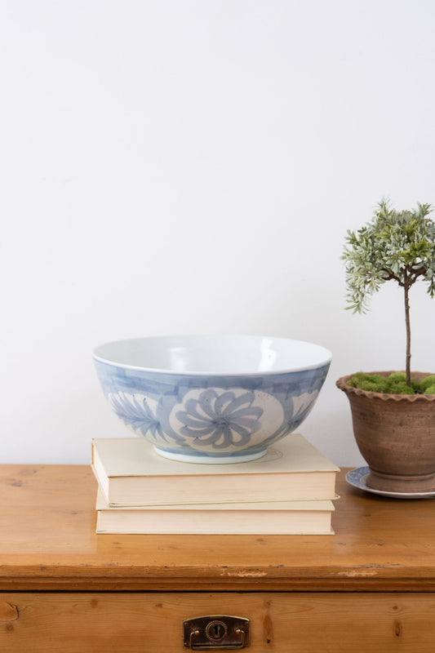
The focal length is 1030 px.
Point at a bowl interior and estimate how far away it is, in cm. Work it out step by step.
Position in the image: (213, 353)
Edge pixels: (94, 353), (330, 355)
Span in pixels = √((330 - 94)² + (355 - 353)²) = 236 px
Actual span ≈ 27.4 cm
Distance from the camera = focal length · actual span / span in pixels = 1030 · 27.4 / 236 = 119.6 cm
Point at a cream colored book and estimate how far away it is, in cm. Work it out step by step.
Position in the image: (209, 482)
Edge pixels: (94, 473), (334, 475)
Span in pixels = √((334 - 94)² + (475 - 473)²) = 240 px
Actual span ≈ 24.1 cm
Distance from the camera = focal length · actual span / span in pixels = 1030 · 24.1 / 240 = 103.4 cm
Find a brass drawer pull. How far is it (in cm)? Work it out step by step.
Position in the image: (215, 633)
Edge pixels: (183, 633), (248, 631)
Span in pixels = √((248 - 183)² + (633 - 631)²) = 65 px
Actual span ≈ 6.3 cm
Distance from the camera = focal length · actual span / span in pixels = 1030 · 6.3 / 65 = 99.8 cm
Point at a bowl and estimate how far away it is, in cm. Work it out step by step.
Position in the image: (212, 392)
Edge pixels: (103, 390), (318, 392)
Span in pixels = √((318 - 103)² + (392 - 390)²) = 215 px
Actual span ≈ 21.5 cm
Distance from the camera = focal length · actual span / span in pixels = 1030 · 21.5 / 215 = 103.0 cm
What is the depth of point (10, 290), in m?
1.307
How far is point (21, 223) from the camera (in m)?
1.299
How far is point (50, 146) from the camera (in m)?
1.289
